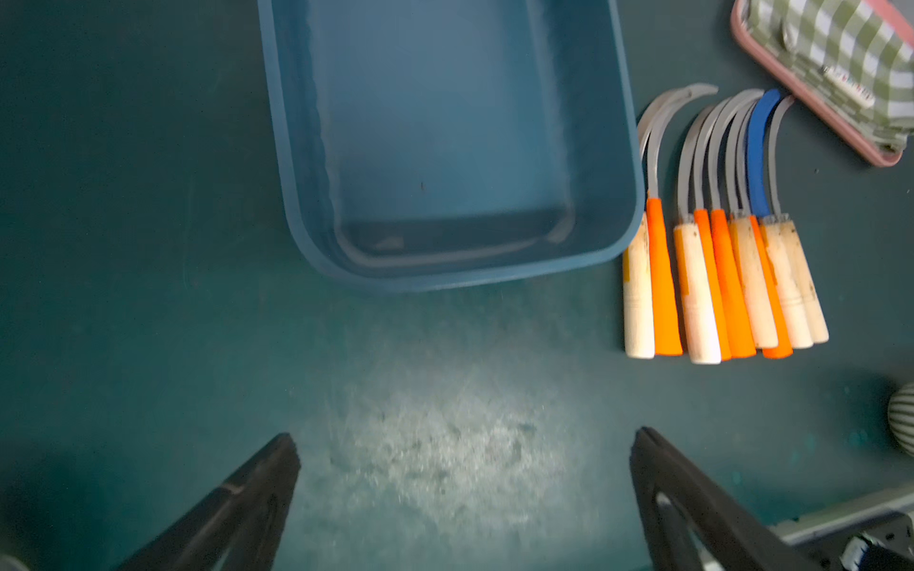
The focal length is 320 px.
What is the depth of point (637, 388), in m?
0.313
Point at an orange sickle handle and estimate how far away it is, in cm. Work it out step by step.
Position in the image: (668, 343)
Edges: (649, 198), (669, 354)
Apparent size = √((669 − 649)² + (354 − 198)²) = 157 px
Physical size ≈ 14.5 cm
Depth = focal length × physical size / apparent size = 320 × 14.5 / 157 = 29.6 cm
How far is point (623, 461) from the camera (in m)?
0.302
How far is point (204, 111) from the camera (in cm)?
23.5
